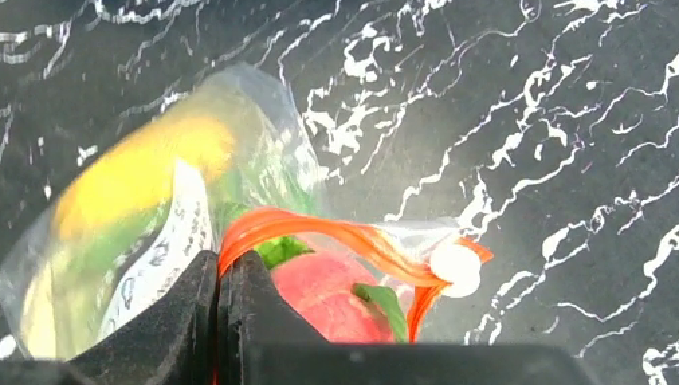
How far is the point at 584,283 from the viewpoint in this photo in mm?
421

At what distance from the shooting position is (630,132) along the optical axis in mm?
451

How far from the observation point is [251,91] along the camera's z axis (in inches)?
15.63

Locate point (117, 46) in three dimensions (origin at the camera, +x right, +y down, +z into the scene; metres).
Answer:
(-0.153, -0.101, 0.383)

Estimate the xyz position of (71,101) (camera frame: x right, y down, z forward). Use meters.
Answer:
(-0.180, -0.062, 0.370)

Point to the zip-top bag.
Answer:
[148,252]

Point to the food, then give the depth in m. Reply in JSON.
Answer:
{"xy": [141, 167], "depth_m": 0.366}

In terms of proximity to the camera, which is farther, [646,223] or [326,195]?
[646,223]

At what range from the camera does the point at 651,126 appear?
45.6 cm

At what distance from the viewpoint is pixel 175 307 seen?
0.098m

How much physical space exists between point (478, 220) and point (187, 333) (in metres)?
0.347

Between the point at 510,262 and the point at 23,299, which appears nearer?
the point at 23,299

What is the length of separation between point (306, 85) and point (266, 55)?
35mm

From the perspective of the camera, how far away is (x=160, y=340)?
8.4 centimetres

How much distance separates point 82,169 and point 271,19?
0.168m

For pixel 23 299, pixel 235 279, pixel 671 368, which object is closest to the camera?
pixel 235 279

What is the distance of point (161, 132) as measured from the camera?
37.8 centimetres

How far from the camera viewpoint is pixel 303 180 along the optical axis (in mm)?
393

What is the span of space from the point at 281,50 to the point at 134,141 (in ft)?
0.395
